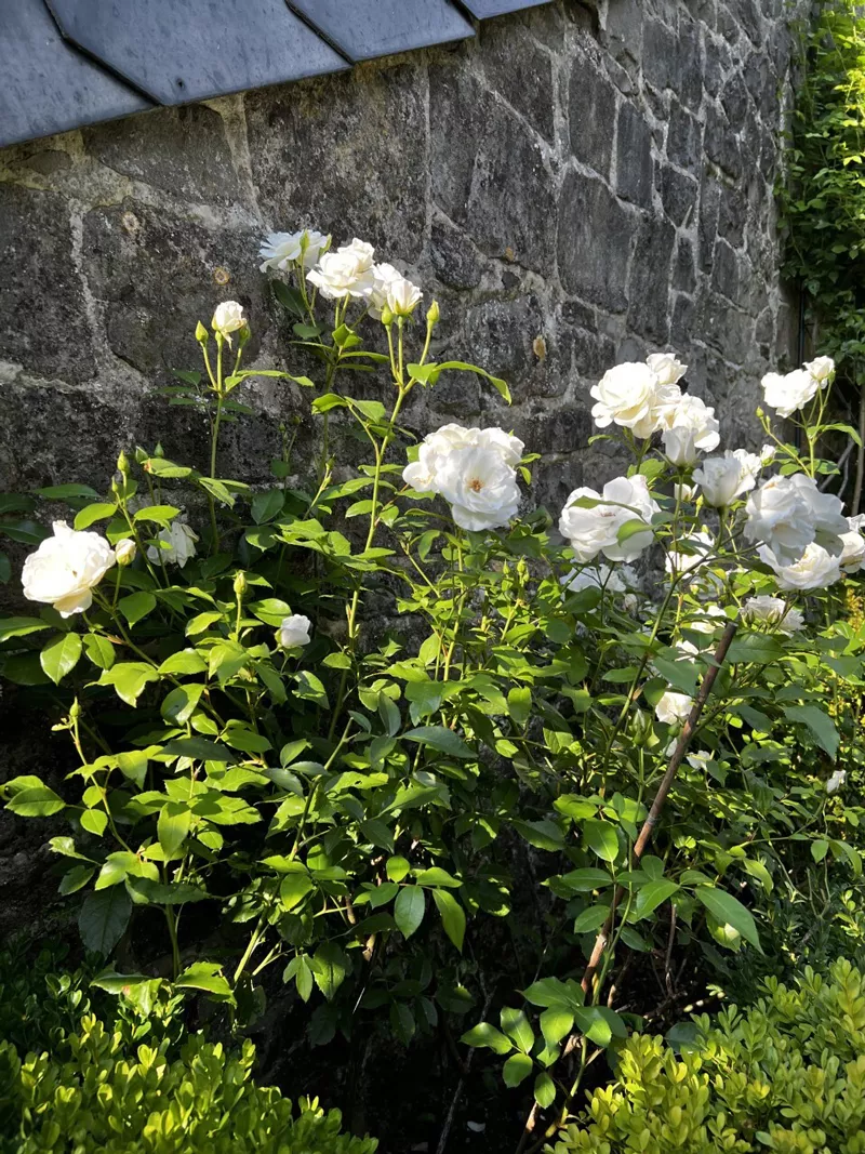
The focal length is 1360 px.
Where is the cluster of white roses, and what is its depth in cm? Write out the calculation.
Position in the image: (342, 272)
Edges: (264, 240), (418, 303)
Size in the image = sqrt((418 - 264)**2 + (303 - 240)**2) = 166 px
Physical size ~ 14.7 cm
Distance = focal length * physical size / size in the image = 1360 * 14.7 / 166 = 120.4 cm
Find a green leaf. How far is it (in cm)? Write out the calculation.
Position in the image: (104, 918)
Edges: (91, 952), (118, 885)
Size in the image = sqrt((118 - 91)**2 + (952 - 885)**2) = 72 px
Physical size ~ 5.3 cm
Distance = focal length * physical size / size in the image = 1360 * 5.3 / 72 = 100.1 cm
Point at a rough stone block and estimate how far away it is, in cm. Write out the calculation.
Position in the image: (488, 171)
Edges: (437, 65), (539, 270)
Size in the image = sqrt((539 - 437)**2 + (270 - 65)**2) = 229 px
Physical size ~ 27.1 cm
Distance = focal length * physical size / size in the image = 1360 * 27.1 / 229 = 160.9 cm
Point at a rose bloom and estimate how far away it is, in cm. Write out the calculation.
Position in the image: (451, 442)
Edges: (402, 469), (518, 437)
Size in the image = sqrt((518 - 402)**2 + (469 - 437)**2) = 120 px
Physical size ~ 9.7 cm
Distance = focal length * physical size / size in the image = 1360 * 9.7 / 120 = 109.9 cm
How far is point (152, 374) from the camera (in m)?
1.198
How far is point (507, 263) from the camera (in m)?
1.665
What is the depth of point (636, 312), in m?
2.039
